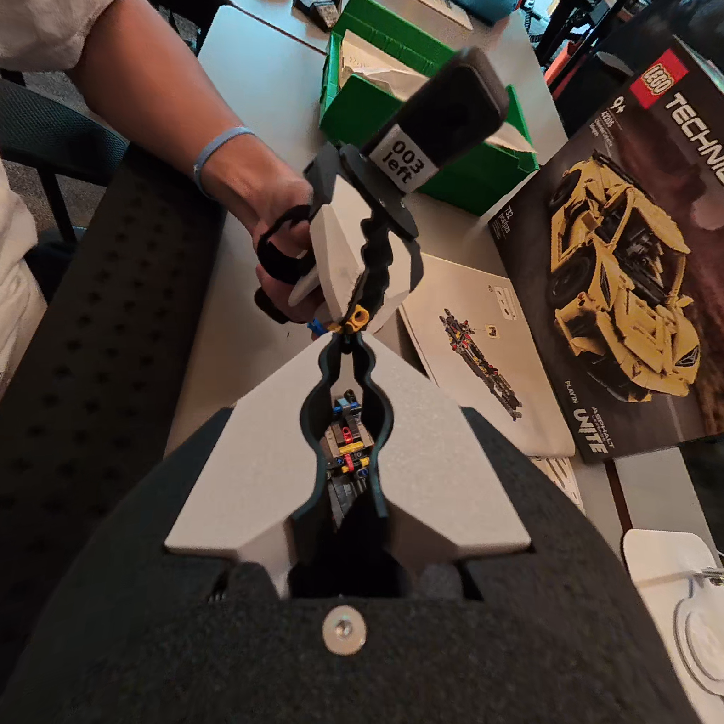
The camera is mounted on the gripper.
The depth of the spot at pixel x=448, y=428 is 8.9 centimeters.
The estimated depth of the spot at pixel x=418, y=108 from the camera is 22.4 centimeters.
The range from the camera to the spot at pixel x=155, y=387 is 26.8 centimeters.
From the camera's viewpoint, the farther of the spot at pixel x=288, y=182 and the spot at pixel x=462, y=549 is the spot at pixel x=288, y=182.
In this image, the depth of the spot at pixel x=122, y=357 is roughly 26.7 centimeters.
